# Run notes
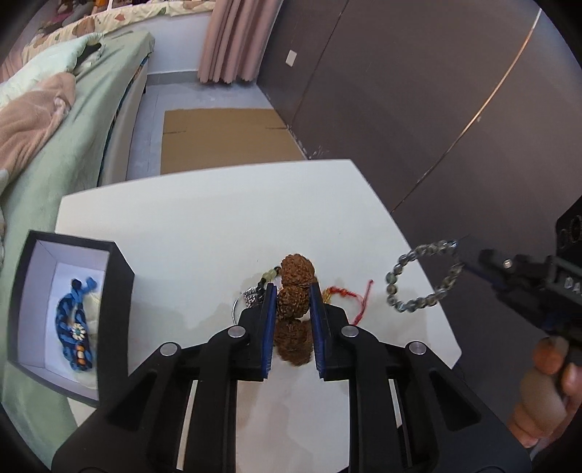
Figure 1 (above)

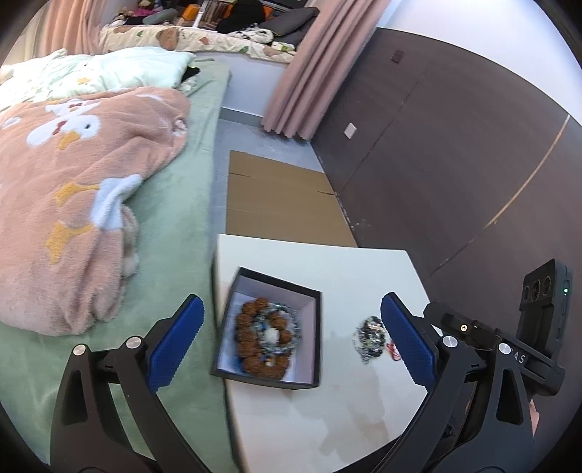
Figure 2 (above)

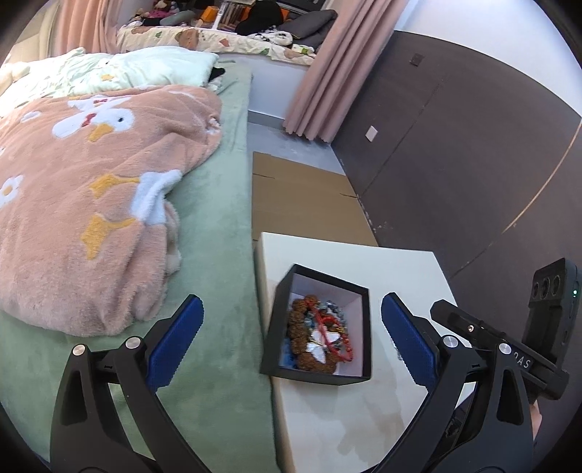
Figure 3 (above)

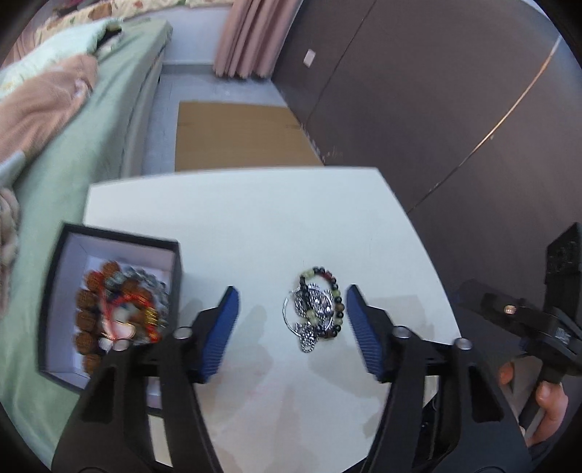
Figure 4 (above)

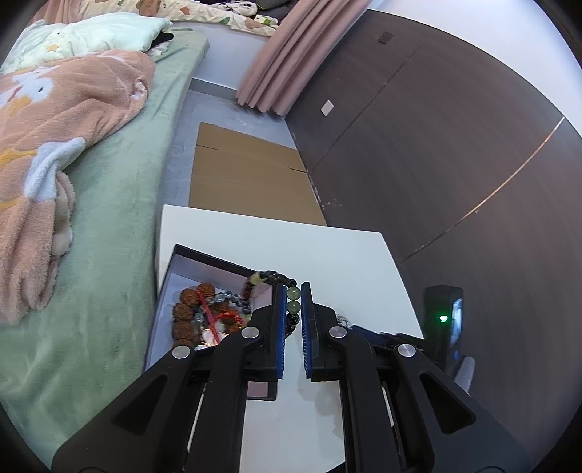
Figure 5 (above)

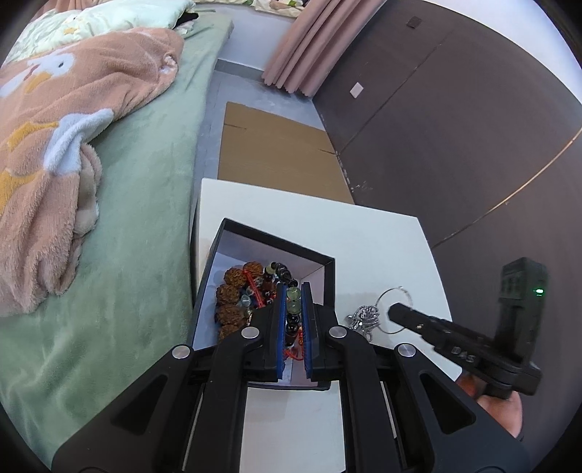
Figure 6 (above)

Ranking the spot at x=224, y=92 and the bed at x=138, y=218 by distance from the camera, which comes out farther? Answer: the spot at x=224, y=92
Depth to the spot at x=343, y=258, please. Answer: 29.2cm
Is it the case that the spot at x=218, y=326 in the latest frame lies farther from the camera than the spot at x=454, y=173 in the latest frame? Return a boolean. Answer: false
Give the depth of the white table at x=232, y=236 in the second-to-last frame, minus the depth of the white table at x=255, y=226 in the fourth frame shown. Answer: 4.8cm
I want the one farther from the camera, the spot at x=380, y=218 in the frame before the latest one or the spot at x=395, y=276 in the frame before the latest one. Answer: the spot at x=380, y=218 in the frame before the latest one
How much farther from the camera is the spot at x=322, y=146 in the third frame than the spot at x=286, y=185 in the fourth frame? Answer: 147.5cm
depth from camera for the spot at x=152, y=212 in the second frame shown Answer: 29.9cm
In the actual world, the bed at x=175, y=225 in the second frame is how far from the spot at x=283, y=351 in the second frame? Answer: 23.5cm
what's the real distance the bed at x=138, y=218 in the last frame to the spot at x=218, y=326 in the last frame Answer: 13.5cm
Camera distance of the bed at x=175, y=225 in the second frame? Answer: 30.7cm
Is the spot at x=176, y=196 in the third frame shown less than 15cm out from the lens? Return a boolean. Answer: false
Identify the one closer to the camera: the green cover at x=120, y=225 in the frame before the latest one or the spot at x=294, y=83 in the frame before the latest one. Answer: the green cover at x=120, y=225 in the frame before the latest one
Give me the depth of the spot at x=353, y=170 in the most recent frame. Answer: 116.3cm
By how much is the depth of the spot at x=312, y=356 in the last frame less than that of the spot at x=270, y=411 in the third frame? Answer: 11.8cm
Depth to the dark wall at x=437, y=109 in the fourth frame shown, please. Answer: 52.0cm
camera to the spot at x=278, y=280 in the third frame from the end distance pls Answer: 21.5cm
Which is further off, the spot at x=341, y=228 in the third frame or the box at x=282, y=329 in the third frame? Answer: the spot at x=341, y=228 in the third frame
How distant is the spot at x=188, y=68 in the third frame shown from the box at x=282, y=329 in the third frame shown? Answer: 75.8cm
